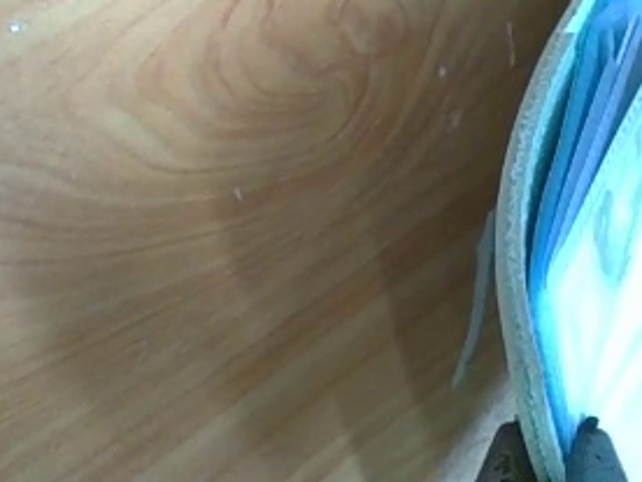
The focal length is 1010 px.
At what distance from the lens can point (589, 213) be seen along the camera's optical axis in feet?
0.430

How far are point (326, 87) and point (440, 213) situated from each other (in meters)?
0.036

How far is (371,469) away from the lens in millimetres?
171

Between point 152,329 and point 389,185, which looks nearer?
point 152,329

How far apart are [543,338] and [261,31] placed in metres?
0.056

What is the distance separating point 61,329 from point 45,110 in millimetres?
25

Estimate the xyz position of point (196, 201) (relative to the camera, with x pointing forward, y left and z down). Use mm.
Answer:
(138, 15, -5)

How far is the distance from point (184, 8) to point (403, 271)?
0.058 meters

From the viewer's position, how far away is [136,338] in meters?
0.134

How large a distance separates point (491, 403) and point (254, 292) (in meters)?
0.070

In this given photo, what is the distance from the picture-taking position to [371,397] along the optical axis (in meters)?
0.169

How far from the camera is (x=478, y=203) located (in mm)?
184

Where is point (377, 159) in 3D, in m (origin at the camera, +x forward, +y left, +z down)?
(0.162, -0.009, -0.013)

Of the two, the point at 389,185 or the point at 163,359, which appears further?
the point at 389,185

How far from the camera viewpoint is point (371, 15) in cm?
15.7

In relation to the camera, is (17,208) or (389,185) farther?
(389,185)

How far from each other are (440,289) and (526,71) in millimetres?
46

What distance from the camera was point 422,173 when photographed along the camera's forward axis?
0.563 feet

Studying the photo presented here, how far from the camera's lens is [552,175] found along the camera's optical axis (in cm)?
13.0

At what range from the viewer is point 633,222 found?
14.0 cm

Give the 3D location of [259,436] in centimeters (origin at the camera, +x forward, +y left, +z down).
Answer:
(15.2, 0.9, 2.9)
